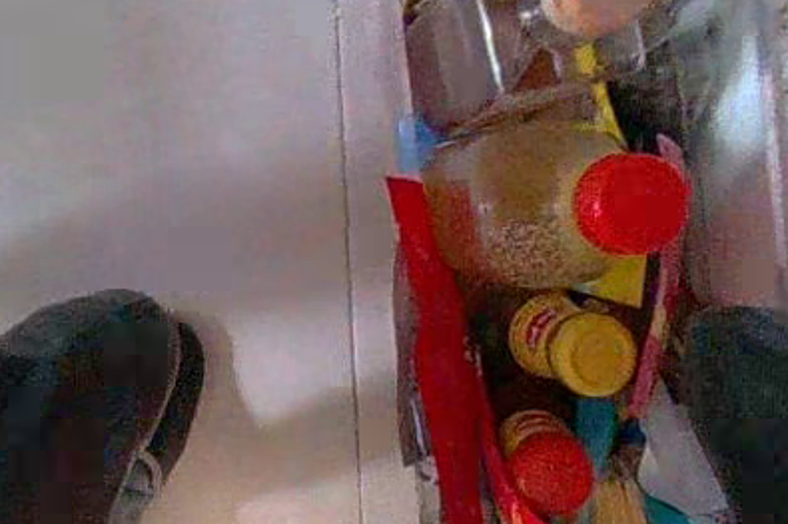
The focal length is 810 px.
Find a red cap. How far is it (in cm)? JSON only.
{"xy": [631, 198], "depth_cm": 30.4}
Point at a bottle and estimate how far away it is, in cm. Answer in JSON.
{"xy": [543, 198], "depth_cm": 33.2}
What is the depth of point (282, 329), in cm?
66.1
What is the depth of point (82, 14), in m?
0.635
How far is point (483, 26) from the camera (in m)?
0.345
